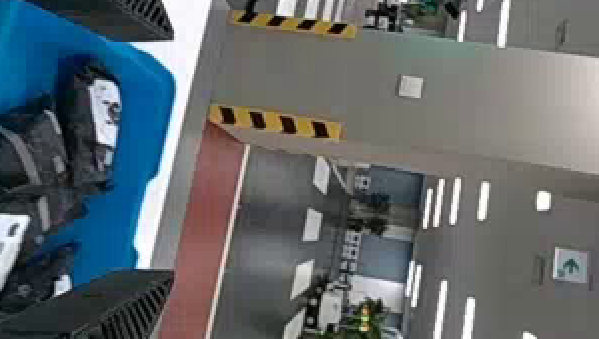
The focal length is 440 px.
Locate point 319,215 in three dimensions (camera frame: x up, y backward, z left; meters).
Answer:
(-0.887, -8.481, -0.404)

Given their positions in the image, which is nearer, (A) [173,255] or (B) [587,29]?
(A) [173,255]

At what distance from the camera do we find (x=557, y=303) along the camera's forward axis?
139.64 inches

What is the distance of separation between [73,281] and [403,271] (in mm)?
12021

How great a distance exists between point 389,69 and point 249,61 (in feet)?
2.797

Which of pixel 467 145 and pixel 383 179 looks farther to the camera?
pixel 383 179

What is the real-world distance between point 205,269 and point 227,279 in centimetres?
50.4

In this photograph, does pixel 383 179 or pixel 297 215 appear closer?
pixel 297 215

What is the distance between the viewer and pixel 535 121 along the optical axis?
231.6 cm

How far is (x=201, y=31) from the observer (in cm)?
72.5

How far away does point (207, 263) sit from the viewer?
316.8 centimetres

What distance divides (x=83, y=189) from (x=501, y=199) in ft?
19.267

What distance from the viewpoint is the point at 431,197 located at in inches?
395.87

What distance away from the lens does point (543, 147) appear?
7.496 ft

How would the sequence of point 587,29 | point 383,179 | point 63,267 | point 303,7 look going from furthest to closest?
point 383,179, point 303,7, point 587,29, point 63,267

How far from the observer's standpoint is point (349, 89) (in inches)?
99.56

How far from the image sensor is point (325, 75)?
2569 millimetres

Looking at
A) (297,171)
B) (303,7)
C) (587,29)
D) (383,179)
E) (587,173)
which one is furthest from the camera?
(383,179)

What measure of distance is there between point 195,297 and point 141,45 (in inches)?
108.75

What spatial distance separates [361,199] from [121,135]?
10.581 metres

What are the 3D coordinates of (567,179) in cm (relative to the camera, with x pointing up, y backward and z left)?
(-6.0, -244.4, -157.8)

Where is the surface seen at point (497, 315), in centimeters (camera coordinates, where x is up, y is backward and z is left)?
(-173.7, -505.6, -235.6)

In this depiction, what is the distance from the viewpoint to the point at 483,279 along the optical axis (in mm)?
5851
